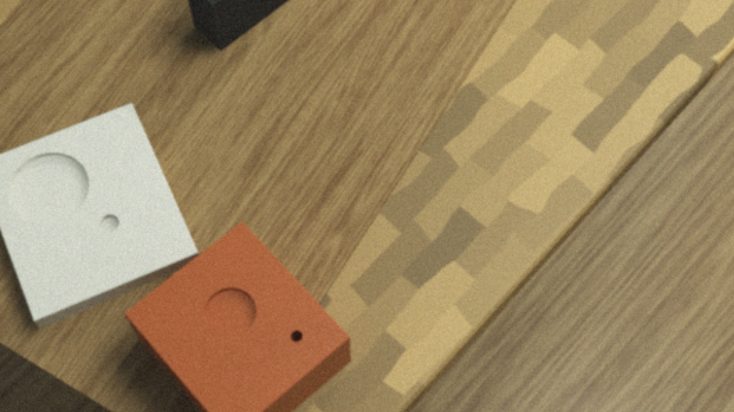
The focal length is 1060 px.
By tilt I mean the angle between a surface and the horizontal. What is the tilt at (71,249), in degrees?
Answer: 0
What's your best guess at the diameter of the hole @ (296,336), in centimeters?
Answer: 0.7
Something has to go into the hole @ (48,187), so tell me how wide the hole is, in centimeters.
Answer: 5.0
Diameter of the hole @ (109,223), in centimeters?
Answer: 1.2
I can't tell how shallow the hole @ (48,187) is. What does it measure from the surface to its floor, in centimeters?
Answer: 0.4
